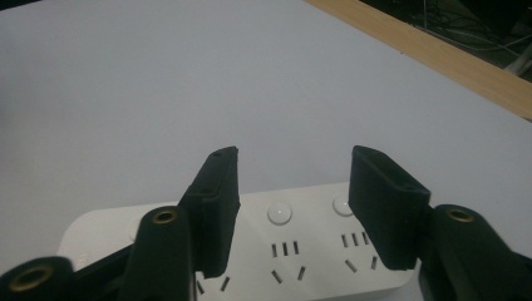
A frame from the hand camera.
* **width across the button at pixel [280, 210]:** 14 millimetres
* **the button at pixel [280, 210] depth from viewpoint:** 168 millimetres
